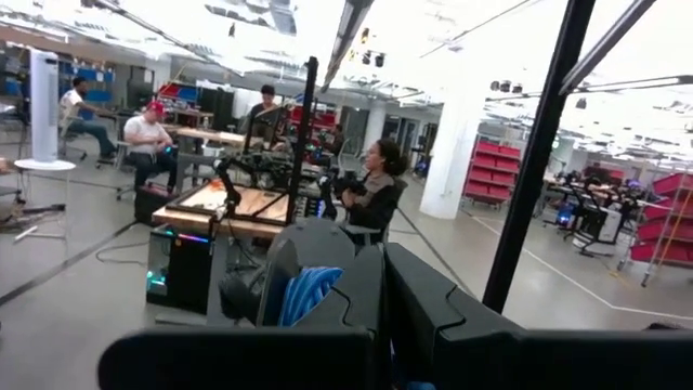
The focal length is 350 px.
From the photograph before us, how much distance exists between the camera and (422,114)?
5.298m

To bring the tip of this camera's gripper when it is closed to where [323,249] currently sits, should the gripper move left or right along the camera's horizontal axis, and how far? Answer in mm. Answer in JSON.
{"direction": "left", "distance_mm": 28}

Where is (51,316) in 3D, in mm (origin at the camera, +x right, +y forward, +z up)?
(-1787, 2085, -715)

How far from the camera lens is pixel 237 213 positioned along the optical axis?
222.6cm

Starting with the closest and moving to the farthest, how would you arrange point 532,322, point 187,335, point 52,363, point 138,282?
point 187,335 < point 52,363 < point 138,282 < point 532,322

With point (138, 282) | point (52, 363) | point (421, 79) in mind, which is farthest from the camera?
point (421, 79)

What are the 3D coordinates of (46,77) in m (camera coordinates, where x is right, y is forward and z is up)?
(-2.307, 2.645, 0.918)

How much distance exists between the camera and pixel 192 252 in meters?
2.289

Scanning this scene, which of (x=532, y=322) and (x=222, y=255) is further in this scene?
(x=532, y=322)

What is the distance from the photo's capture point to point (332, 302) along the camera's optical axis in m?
0.068

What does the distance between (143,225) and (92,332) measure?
176.8 cm

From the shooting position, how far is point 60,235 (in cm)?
305.9

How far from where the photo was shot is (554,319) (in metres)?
3.104

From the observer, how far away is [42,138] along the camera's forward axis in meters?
2.740

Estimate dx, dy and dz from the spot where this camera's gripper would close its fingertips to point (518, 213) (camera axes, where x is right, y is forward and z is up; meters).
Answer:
(0.309, 0.549, -0.011)

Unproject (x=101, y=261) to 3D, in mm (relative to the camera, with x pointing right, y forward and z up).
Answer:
(-1981, 2780, -510)

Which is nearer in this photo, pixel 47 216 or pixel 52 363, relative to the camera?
pixel 52 363

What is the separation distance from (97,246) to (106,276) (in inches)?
23.04

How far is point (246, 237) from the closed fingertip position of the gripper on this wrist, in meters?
2.110

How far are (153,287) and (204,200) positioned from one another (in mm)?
687

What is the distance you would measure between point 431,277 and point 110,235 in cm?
389.1

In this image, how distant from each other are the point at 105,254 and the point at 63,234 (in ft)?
1.867

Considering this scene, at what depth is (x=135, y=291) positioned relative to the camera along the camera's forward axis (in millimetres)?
2484

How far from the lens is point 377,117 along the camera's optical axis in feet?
17.169

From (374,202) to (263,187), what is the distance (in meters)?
0.912

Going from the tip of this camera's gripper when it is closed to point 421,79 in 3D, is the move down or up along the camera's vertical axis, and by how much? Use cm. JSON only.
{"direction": "up", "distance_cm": 172.2}
